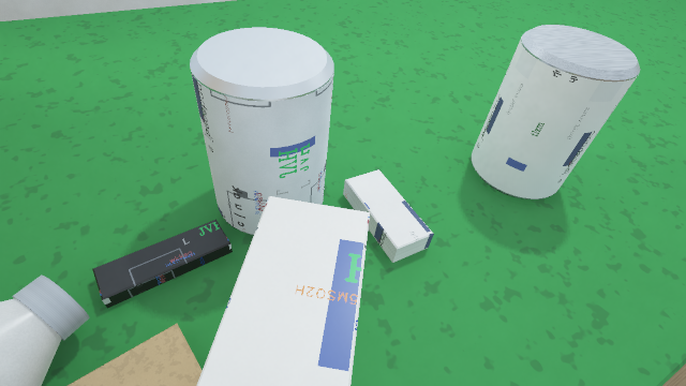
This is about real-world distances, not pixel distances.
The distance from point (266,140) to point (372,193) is 99 millimeters.
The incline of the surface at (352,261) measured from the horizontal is 0°.
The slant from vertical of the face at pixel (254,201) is 0°.
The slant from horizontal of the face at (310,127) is 90°.
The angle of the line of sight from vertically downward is 45°.
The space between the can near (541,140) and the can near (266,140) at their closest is 130 millimeters.
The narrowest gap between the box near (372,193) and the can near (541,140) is 81 millimeters.
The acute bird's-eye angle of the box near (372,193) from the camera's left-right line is 62°.
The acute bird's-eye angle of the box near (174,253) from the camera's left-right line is 35°.
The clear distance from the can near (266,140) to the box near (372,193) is 16 millimeters.
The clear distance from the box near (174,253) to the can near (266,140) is 6 millimeters.
